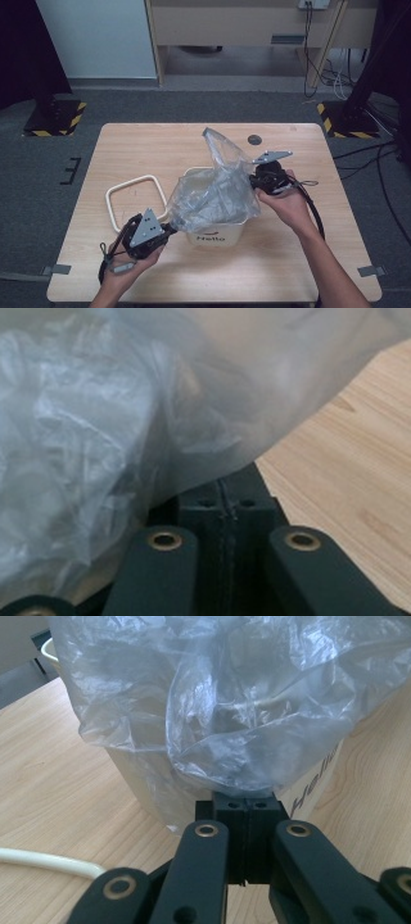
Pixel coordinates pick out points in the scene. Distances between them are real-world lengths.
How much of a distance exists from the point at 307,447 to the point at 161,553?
0.180 metres

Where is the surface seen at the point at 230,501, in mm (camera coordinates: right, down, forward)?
(5, 8, 86)

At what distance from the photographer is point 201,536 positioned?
3.22 inches

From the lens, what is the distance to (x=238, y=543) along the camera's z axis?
0.081m

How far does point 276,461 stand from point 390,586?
3.12 inches

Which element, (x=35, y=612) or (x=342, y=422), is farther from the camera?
(x=342, y=422)

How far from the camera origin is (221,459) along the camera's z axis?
98mm

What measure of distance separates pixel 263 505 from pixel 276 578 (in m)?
0.018

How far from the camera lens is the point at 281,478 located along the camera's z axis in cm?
22.5

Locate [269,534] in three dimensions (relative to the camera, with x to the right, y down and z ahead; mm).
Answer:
(11, 12, 74)

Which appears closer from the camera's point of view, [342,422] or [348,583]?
[348,583]

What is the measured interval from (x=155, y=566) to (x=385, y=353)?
0.252 m

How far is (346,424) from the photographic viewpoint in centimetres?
24.2

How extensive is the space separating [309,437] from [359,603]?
18.6 centimetres

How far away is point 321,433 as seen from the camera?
0.784 ft

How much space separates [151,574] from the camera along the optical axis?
0.062 metres

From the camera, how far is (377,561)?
0.206 metres

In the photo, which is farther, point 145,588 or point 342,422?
point 342,422

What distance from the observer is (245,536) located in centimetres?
8.2

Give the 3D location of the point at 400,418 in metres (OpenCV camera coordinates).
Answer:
(0.110, -0.025, 0.246)

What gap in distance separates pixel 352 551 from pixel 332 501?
0.026 meters
